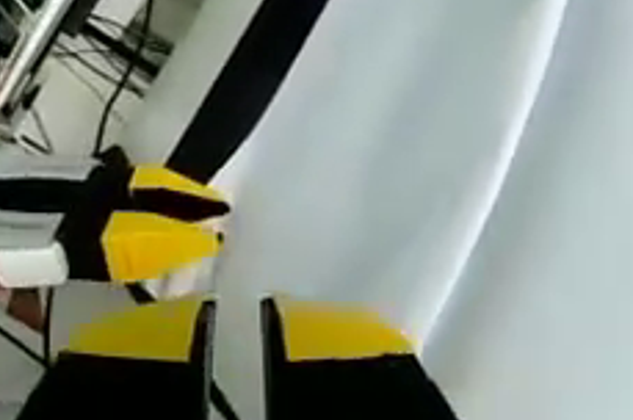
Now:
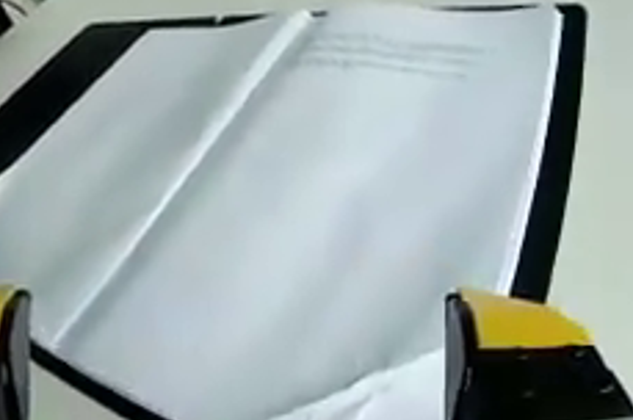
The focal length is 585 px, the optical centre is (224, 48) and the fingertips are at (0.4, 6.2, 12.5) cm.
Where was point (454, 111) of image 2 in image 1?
out of view
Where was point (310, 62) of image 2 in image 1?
out of view
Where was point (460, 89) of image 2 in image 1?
out of view
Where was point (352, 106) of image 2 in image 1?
out of view
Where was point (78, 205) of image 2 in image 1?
[378, 132]
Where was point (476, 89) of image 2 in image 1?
out of view
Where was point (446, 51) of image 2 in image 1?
out of view
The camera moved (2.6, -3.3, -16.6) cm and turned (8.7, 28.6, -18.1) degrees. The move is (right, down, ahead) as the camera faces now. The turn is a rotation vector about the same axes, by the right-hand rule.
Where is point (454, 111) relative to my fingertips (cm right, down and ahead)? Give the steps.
Same point in image 1: out of view, so can't triangulate
Depth by eye ≈ 29.1 cm
Right of the camera ≈ 12.2 cm
Down from the camera ≈ 3.3 cm
Offset = (right, down, depth) − fingertips = (12.2, 3.3, 29.1) − (0.4, 6.2, 12.5) = (11.8, -2.9, 16.6) cm
Between the fingers? no
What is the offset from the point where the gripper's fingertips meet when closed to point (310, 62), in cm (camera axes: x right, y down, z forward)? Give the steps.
Same point in image 1: out of view, so can't triangulate
Depth by eye ≈ 37.3 cm
Right of the camera = (x − centre x) × depth ÷ focal length = (310 − 224) × 37.3 ÷ 585 = 5.5 cm
Down from the camera = (y − centre y) × depth ÷ focal length = (62 − 48) × 37.3 ÷ 585 = 0.9 cm
Offset = (right, down, depth) − fingertips = (5.5, 0.9, 37.3) − (0.4, 6.2, 12.5) = (5.1, -5.3, 24.8) cm
Between the fingers? no
